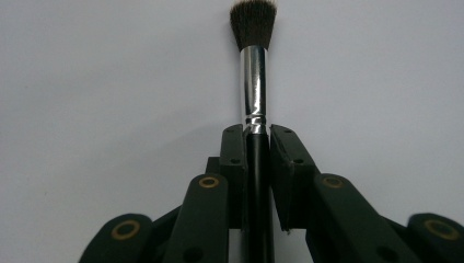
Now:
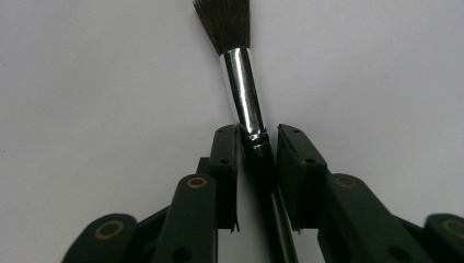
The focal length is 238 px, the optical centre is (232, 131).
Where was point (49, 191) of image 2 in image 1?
[47, 130]
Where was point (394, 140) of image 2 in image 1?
[385, 162]
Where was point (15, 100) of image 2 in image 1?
[57, 52]
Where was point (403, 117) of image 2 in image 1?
[394, 143]
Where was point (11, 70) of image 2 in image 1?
[65, 31]
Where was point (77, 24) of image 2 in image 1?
[131, 13]
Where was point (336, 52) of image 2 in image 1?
[337, 76]
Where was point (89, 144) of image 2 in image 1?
[102, 99]
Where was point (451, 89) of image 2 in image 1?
[439, 129]
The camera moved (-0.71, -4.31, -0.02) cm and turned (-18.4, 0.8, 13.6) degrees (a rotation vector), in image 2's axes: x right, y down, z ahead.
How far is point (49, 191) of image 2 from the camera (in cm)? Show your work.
In image 1: (47, 130)
Lens distortion: small
With the camera's turn undone = (47, 130) rotated by (18.4, -0.8, -13.6) degrees = (33, 98)
Parallax in y = 98 - 191 = -93 px
Pixels from centre = 98 - 131 = -33 px
Depth = (focal length · move down - pixels from centre · move ahead) / parallax = (238 · (-4.31) - (-33) · (-0.02)) / (-93) = (-1025.78 - 0.66) / (-93) = -1026.44 / (-93) = 11.0 cm
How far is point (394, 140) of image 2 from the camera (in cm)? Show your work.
In image 1: (385, 162)
Lens distortion: small
With the camera's turn undone = (385, 162) rotated by (18.4, -0.8, -13.6) degrees = (379, 48)
Parallax in y = 48 - 140 = -92 px
Pixels from centre = 48 - 131 = -83 px
Depth = (focal length · move down - pixels from centre · move ahead) / parallax = (238 · (-4.31) - (-83) · (-0.02)) / (-92) = (-1025.78 - 1.66) / (-92) = -1027.44 / (-92) = 11.2 cm
